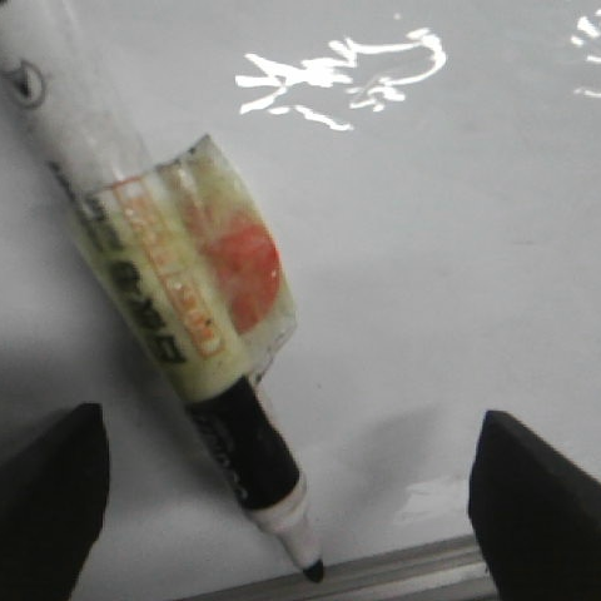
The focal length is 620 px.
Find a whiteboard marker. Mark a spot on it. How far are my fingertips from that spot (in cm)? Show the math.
Where the fingertips would meet: pixel (291, 451), depth ≈ 11.6 cm
Whiteboard marker: pixel (174, 241), depth ≈ 10.2 cm
Forward = object depth − fingertip depth = 10.2 − 11.6 = -1.4 cm
Right of the fingertips ≈ -1.9 cm
Down from the fingertips ≈ -3.9 cm
Total distance = √(forward² + right² + down²) = √((-1.4)² + (-1.9)² + (-3.9)²) = 4.6 cm
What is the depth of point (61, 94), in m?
0.09
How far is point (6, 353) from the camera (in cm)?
12.6
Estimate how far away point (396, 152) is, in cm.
12.7
